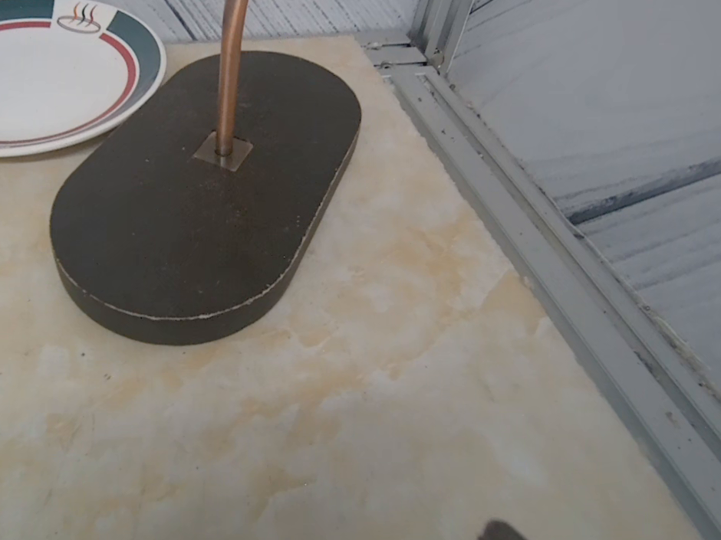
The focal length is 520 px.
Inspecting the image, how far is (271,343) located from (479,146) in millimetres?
205

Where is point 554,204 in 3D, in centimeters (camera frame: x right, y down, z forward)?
(11.2, -3.9, 35.7)

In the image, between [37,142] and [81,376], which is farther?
[37,142]

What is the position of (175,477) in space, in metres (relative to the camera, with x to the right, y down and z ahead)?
(-0.063, 0.066, 0.168)

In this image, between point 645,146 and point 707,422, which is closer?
point 707,422

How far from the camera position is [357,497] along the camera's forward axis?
185 millimetres

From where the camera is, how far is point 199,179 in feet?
0.72

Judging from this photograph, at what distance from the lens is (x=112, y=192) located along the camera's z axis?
205 mm

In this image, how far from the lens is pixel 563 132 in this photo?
1.164 feet

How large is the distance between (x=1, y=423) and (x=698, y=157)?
32.9cm

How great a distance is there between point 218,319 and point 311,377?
0.04 m

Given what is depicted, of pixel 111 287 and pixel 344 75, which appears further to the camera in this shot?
pixel 344 75

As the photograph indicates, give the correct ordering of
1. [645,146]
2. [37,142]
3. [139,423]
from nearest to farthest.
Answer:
[139,423], [37,142], [645,146]

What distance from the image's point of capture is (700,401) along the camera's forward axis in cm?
26.2

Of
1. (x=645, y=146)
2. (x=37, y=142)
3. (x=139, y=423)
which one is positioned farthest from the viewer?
(x=645, y=146)

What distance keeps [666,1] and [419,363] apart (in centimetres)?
22.1

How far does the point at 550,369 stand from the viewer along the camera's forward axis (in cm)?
24.1

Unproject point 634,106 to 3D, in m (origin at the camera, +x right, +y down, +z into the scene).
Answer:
(0.139, -0.083, 0.320)

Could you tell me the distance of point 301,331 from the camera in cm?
21.5

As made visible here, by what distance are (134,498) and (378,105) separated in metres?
0.25

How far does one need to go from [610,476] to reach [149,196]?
0.20 metres

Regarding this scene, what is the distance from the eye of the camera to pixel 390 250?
254mm

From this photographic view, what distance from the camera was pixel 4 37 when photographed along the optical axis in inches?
10.62
